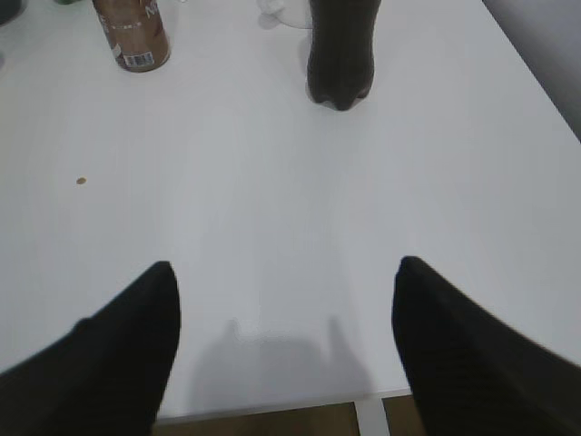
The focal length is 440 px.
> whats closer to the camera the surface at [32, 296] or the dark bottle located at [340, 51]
surface at [32, 296]
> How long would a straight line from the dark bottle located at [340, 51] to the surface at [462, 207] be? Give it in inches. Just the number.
5.9
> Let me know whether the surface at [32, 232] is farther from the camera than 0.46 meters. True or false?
False.
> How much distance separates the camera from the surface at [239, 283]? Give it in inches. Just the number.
11.7
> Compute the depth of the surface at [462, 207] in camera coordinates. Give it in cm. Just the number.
32.9
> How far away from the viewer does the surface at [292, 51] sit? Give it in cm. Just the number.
44.8
